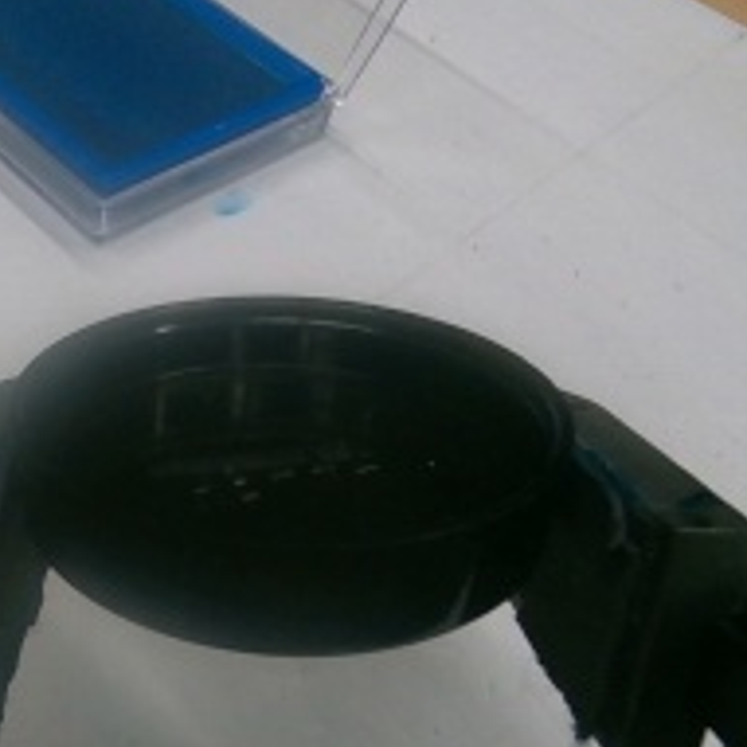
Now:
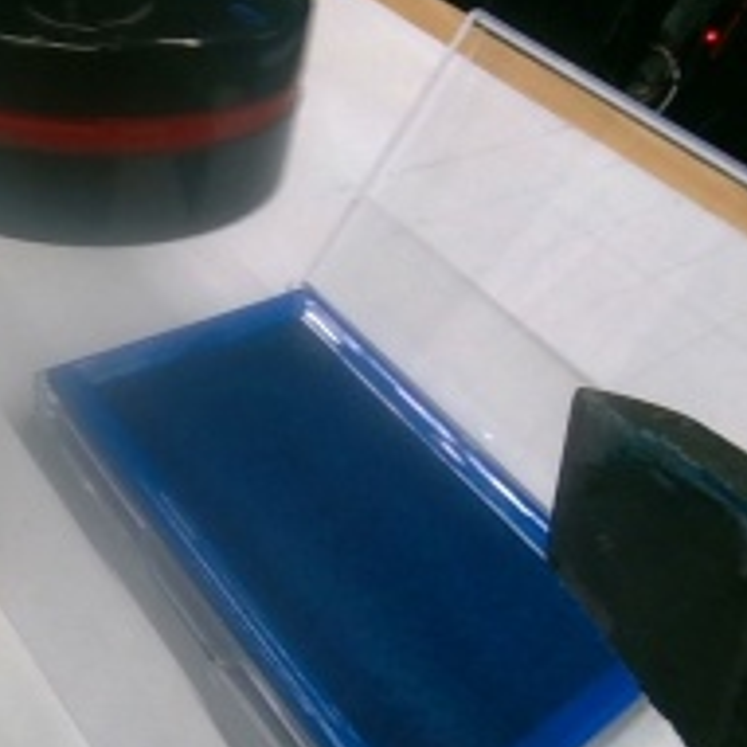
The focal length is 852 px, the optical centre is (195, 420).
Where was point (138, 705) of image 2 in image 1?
out of view
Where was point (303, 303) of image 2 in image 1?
out of view
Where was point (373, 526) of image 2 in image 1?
[86, 23]
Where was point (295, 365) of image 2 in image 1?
out of view
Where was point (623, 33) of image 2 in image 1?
out of view
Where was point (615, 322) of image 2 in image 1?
out of view
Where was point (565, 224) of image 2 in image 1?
out of view
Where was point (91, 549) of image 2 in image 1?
out of view
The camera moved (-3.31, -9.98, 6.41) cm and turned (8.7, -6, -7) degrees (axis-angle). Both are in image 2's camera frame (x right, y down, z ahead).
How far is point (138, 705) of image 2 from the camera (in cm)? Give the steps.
Match in image 1: out of view, so can't triangulate
Depth ≈ 16.9 cm
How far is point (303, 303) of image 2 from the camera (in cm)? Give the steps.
Match in image 1: out of view, so can't triangulate
Depth ≈ 23.9 cm
